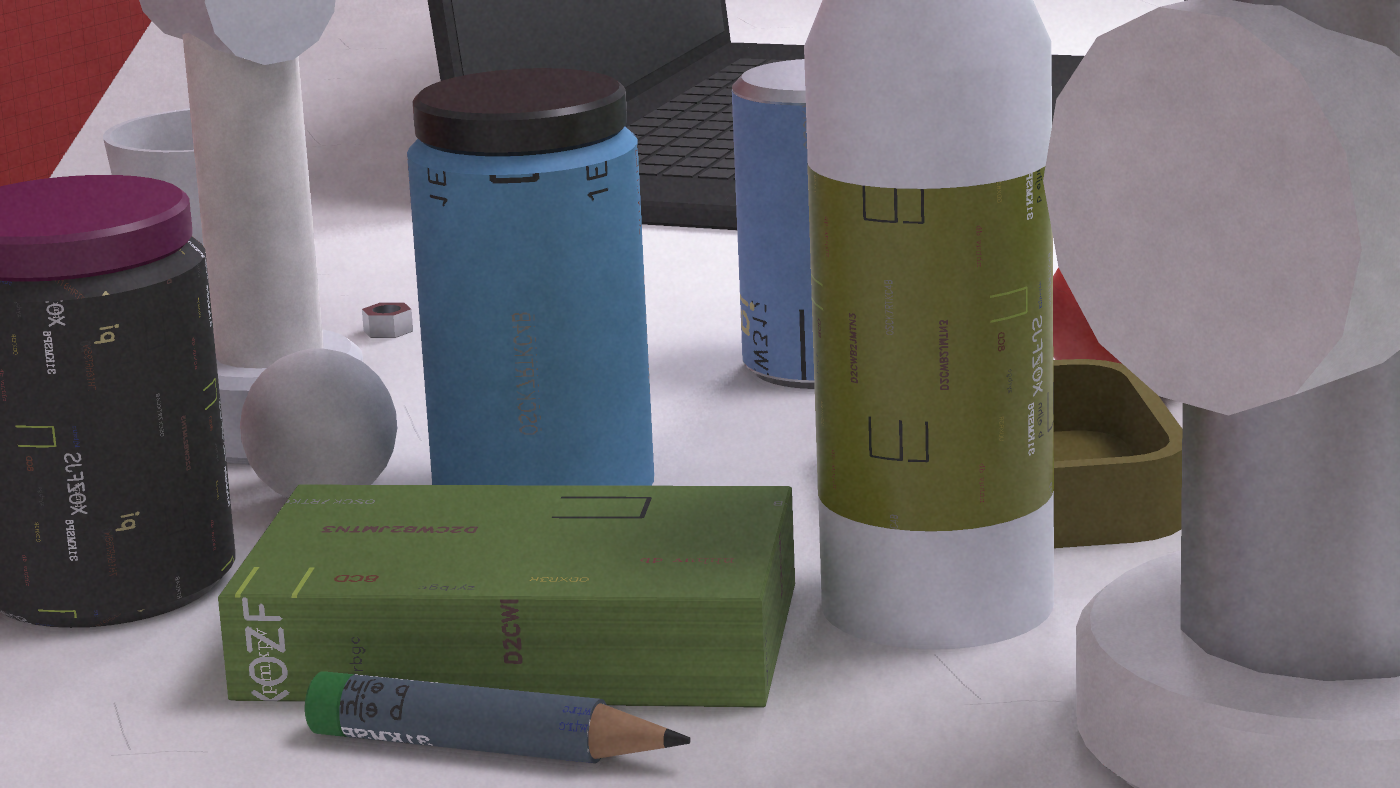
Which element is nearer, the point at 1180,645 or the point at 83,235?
the point at 1180,645

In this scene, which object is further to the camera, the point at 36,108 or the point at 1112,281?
the point at 36,108

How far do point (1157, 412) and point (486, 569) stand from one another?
26.9 centimetres

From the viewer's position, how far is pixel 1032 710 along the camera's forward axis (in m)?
0.88

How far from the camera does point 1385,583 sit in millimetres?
802

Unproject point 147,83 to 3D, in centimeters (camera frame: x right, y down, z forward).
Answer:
(-33.5, -18.8, 178.3)

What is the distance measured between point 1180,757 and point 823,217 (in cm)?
20.5

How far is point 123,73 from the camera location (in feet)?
5.95

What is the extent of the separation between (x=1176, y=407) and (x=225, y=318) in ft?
1.20

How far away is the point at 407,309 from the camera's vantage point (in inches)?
50.09

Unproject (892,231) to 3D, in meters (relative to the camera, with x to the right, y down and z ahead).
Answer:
(0.058, -0.049, 0.888)

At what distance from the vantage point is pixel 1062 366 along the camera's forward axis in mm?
1101

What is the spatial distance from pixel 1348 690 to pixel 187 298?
395mm

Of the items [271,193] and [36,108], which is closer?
[271,193]

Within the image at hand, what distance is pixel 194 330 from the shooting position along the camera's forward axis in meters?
0.97

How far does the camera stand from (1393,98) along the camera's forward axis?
746mm

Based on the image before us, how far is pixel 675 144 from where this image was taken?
1524 millimetres

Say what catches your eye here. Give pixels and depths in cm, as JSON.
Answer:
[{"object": "ball", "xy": [318, 422], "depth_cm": 104.4}, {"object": "marker", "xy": [478, 718], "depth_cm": 86.2}]
